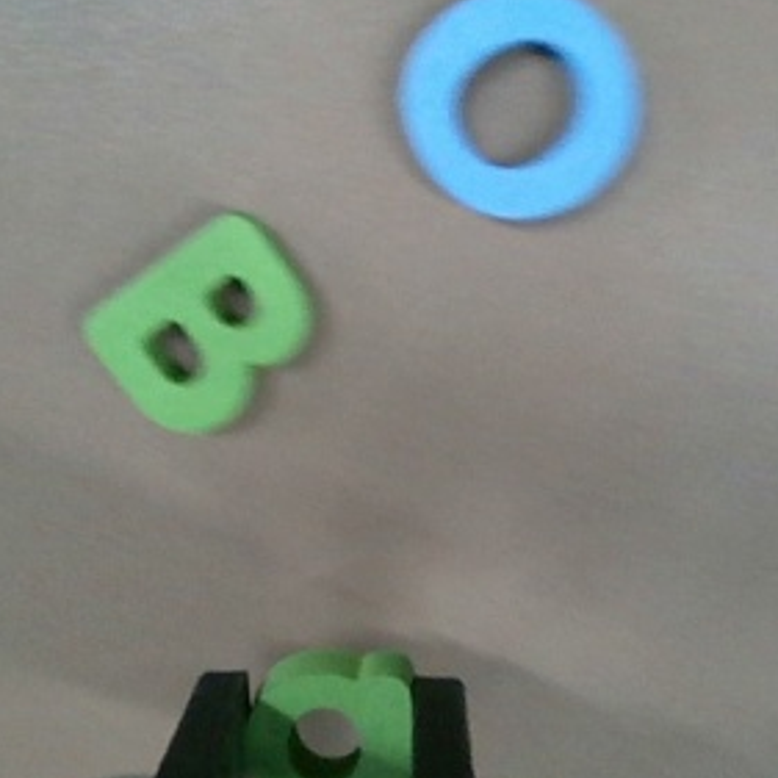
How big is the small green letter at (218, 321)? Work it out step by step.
Real size ≈ 3.1 cm
Edge pixels: (127, 391), (290, 267)
Size in the image = √((290 − 127)² + (391 − 267)²) = 205 px
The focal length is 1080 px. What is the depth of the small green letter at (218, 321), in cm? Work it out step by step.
Distance from the camera = focal length × real size ÷ size in the image = 1080 × 3.1 ÷ 205 = 16.3 cm
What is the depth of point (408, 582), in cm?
17.5
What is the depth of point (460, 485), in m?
0.171
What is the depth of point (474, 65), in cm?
15.5
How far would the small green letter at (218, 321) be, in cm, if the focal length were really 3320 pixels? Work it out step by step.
Distance from the camera = focal length × real size ÷ size in the image = 3320 × 3.1 ÷ 205 = 50.2 cm
